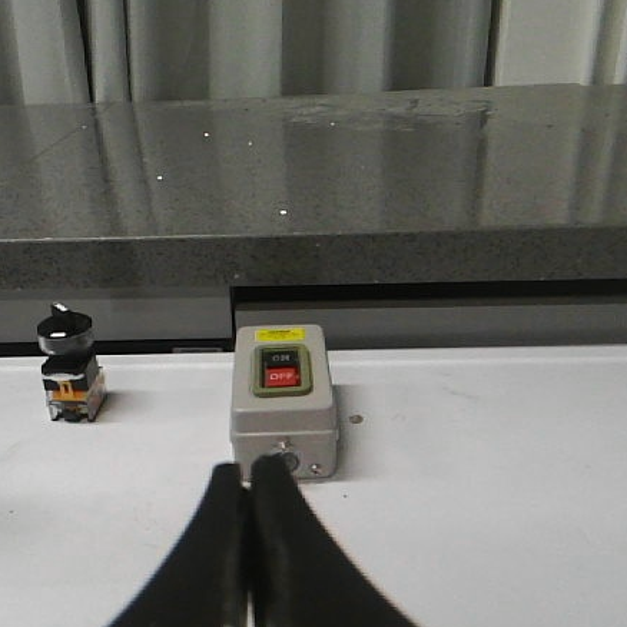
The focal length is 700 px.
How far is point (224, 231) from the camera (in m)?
0.504
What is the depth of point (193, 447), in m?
0.433
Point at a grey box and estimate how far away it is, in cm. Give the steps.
Location: (284, 401)
Edge pixels: (232, 402), (335, 402)
Size in pixels = 335 - 232 = 103 px
Physical size ≈ 5.6 cm
Depth = focal length * physical size / size in pixels = 700 * 5.6 / 103 = 38.1 cm
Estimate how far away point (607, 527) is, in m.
0.356
